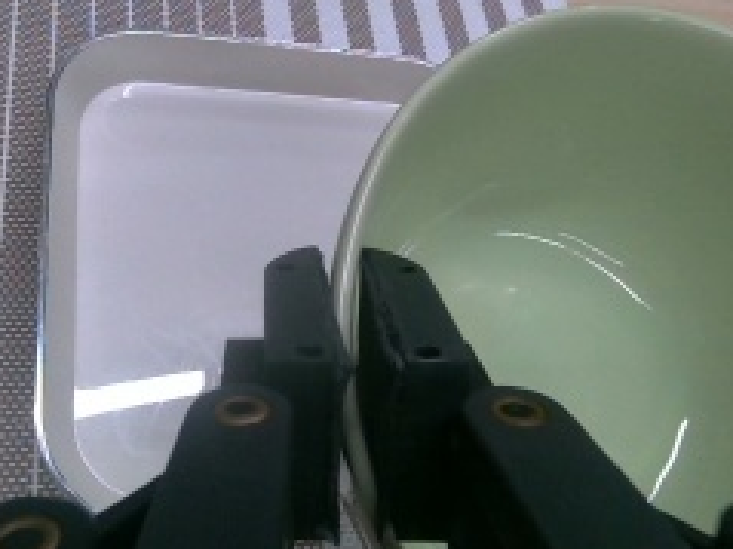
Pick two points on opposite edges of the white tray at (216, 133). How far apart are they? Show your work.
Physical size ≈ 14.4 cm
Opposite edges: (43, 447), (260, 45)
Apparent size = √((260 − 43)² + (447 − 45)²) = 457 px
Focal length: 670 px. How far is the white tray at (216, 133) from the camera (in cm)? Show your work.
Depth = focal length × physical size ÷ apparent size = 670 × 14.4 ÷ 457 = 21.1 cm
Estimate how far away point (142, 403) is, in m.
0.183
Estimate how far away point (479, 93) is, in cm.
13.9
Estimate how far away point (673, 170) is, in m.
0.166
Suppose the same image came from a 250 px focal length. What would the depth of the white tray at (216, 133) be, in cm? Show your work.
Depth = focal length × physical size ÷ apparent size = 250 × 14.4 ÷ 457 = 7.9 cm
